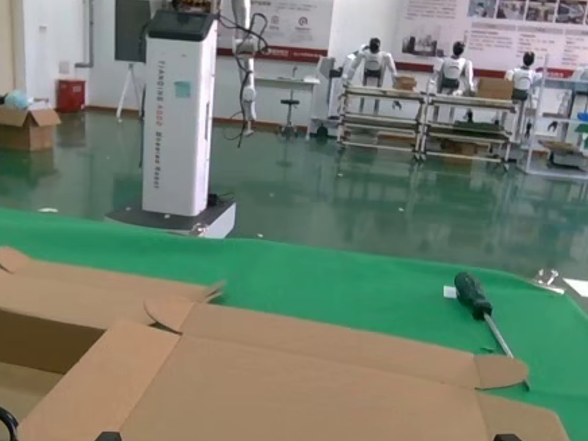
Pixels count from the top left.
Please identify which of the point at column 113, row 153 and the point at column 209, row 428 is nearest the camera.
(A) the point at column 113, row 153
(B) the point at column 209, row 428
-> B
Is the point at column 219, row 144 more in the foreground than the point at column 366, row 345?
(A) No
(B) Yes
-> A
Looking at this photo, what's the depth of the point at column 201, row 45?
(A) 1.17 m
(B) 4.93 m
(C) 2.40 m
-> C
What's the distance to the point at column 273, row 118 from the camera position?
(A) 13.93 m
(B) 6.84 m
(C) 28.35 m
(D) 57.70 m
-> B
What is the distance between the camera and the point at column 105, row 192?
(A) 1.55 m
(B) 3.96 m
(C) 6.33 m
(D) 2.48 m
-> B
